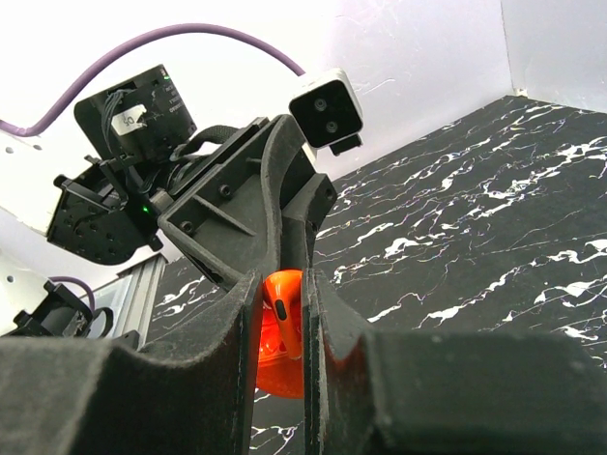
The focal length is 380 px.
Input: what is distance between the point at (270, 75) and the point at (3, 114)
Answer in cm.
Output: 41.1
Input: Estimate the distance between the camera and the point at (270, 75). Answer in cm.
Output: 62.4
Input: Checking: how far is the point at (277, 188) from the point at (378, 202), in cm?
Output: 38.4
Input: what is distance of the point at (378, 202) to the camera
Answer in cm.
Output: 56.9
